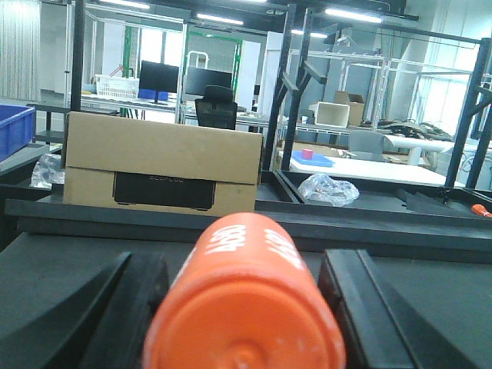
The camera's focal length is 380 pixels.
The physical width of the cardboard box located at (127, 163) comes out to 0.205 m.
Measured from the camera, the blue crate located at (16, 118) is 1.386 m away.
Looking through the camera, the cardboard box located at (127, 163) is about 0.872 m away.
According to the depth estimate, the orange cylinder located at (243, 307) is 0.081 m from the camera.
